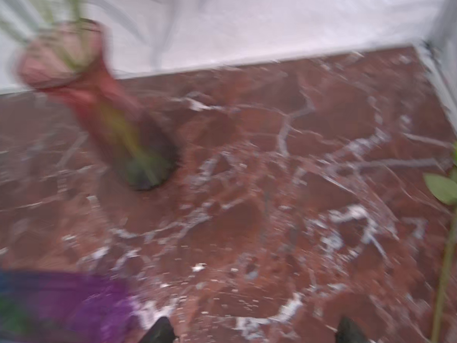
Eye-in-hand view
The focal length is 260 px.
end effector approach distance the red vase located at (99, 107)	24 cm
lateral correction for the red vase located at (99, 107)	Left
Camera frame vertical offset sign from the gripper's centerline for the red vase located at (99, 107)	Up
